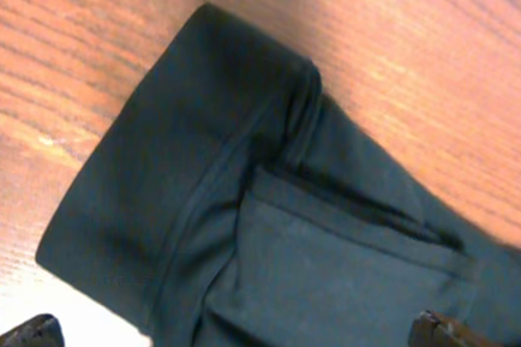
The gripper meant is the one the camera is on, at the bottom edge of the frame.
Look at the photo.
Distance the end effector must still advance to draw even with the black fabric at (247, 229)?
Approximately 130 mm.
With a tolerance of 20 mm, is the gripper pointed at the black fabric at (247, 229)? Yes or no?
No.
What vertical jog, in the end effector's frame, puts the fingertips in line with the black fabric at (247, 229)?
Down by 49 mm.
